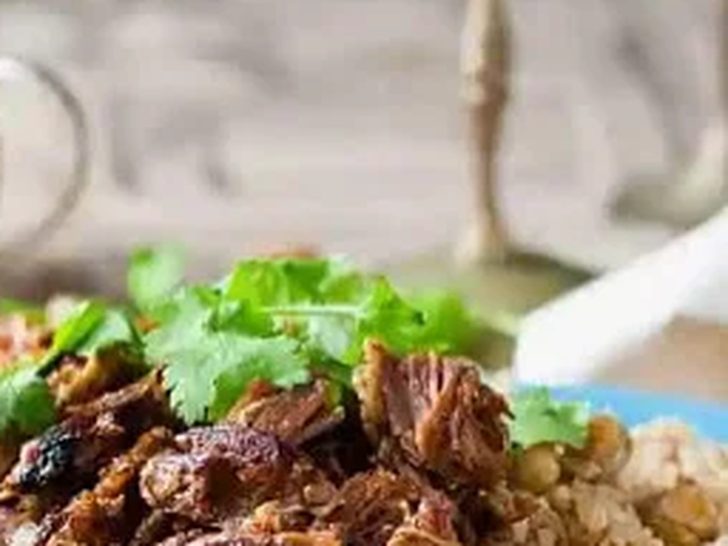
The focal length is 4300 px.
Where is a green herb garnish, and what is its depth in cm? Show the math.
Location: (217, 354)
Opposite edges: (143, 339), (308, 368)
Apparent size = √((308 − 143)² + (368 − 339)²) = 168 px
True size ≈ 3.1 cm
Depth = focal length × true size / apparent size = 4300 × 3.1 / 168 = 79.3 cm
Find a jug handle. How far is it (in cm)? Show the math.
Location: (72, 115)
Opposite edges: (7, 58), (66, 217)
Apparent size = √((66 − 7)² + (217 − 58)²) = 170 px
True size ≈ 4.4 cm
Depth = focal length × true size / apparent size = 4300 × 4.4 / 170 = 111.3 cm
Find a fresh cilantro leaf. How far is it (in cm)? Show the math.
Location: (351, 308)
Opposite edges: (226, 282), (479, 334)
Apparent size = √((479 − 226)² + (334 − 282)²) = 258 px
True size ≈ 5.0 cm
Depth = focal length × true size / apparent size = 4300 × 5.0 / 258 = 83.3 cm
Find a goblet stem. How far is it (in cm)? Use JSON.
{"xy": [484, 72], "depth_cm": 111.4}
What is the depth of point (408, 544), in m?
0.752
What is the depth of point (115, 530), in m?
0.780
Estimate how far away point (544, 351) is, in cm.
98.4
